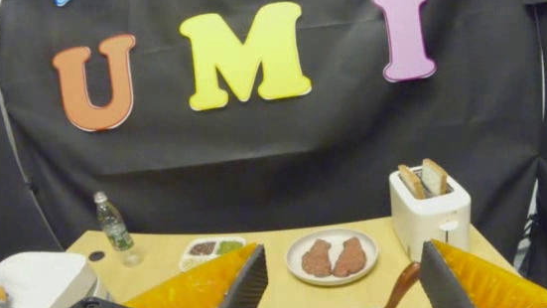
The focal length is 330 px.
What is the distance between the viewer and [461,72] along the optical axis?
79.3cm

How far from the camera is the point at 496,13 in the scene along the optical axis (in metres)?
0.72

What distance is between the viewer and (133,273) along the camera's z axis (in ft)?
2.21

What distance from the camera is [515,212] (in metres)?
0.89

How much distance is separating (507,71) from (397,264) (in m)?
0.75

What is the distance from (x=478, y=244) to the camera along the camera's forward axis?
54.7cm

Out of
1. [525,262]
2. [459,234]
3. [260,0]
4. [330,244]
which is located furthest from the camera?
[525,262]

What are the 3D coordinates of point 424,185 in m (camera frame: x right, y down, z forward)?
(0.313, 0.081, 0.619)

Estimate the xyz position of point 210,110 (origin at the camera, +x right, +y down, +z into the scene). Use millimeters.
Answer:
(-177, -132, 876)

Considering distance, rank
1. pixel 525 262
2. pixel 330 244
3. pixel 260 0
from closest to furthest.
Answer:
1. pixel 330 244
2. pixel 260 0
3. pixel 525 262

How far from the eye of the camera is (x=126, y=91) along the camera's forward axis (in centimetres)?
85.5

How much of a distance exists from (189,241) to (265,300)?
0.33 metres

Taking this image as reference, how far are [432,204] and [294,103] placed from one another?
19.45 inches

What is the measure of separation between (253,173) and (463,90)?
2.208ft

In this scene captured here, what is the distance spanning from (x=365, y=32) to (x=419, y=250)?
647 mm

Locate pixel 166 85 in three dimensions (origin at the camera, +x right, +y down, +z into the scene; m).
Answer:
(-0.313, -0.209, 0.861)

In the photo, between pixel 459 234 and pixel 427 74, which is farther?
pixel 427 74

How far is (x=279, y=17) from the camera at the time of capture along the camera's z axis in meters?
0.81

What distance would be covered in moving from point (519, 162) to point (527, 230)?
35.3cm

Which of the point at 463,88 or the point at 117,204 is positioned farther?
the point at 117,204

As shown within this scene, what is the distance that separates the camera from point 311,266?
612 millimetres

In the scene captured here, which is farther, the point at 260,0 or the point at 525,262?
the point at 525,262

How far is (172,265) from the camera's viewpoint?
0.70 meters
